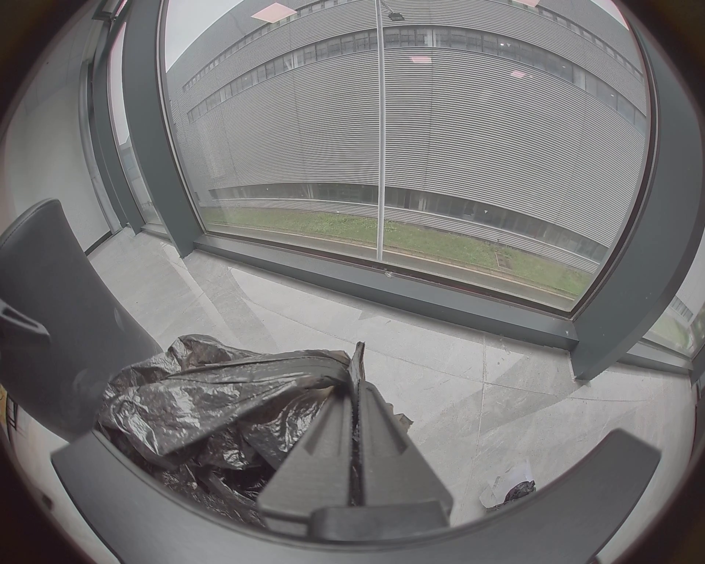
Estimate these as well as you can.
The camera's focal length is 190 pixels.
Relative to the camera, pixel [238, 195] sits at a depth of 532 millimeters.
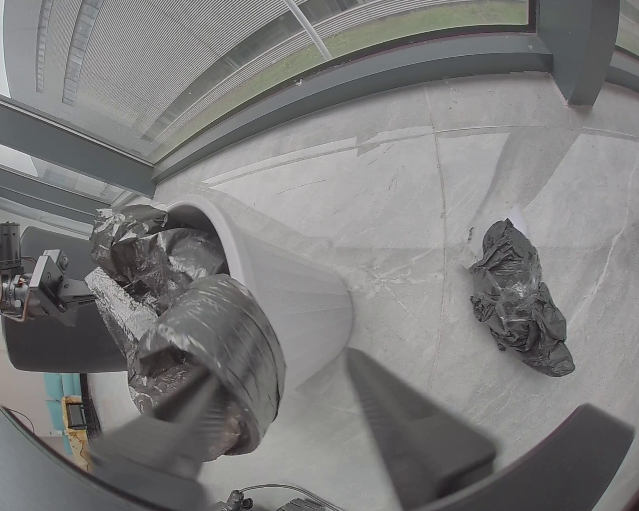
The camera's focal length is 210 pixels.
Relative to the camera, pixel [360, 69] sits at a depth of 319 millimeters.
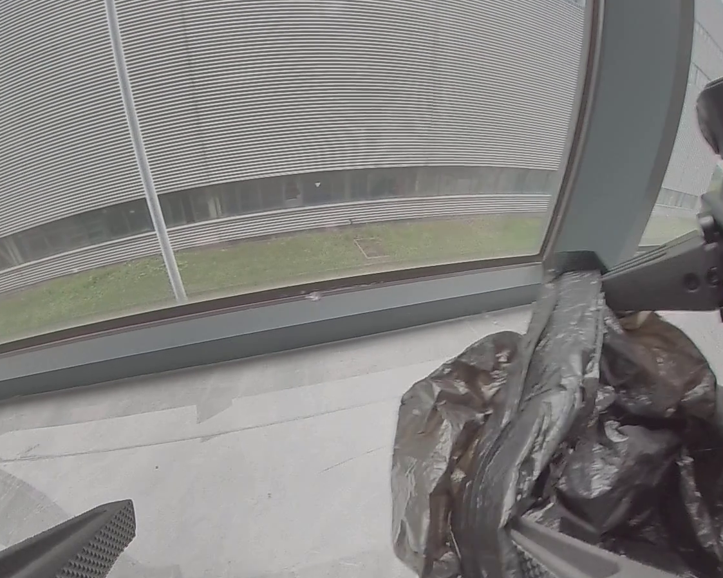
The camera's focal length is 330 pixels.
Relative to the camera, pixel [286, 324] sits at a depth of 464 millimeters.
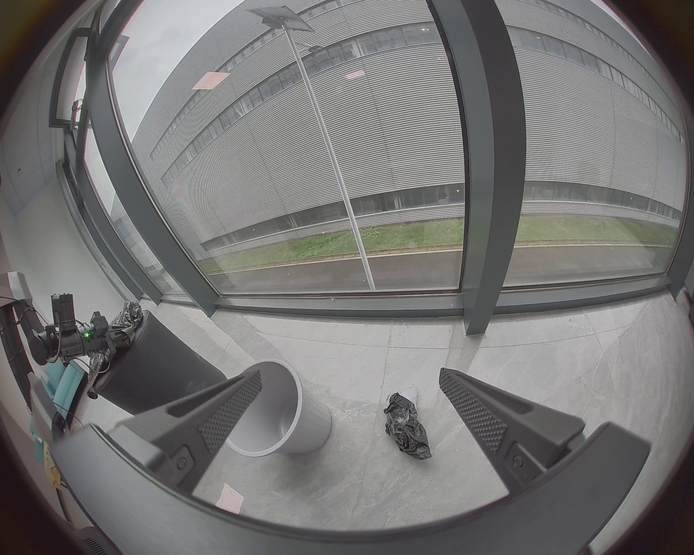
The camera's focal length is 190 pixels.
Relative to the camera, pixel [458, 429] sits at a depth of 352 millimeters.
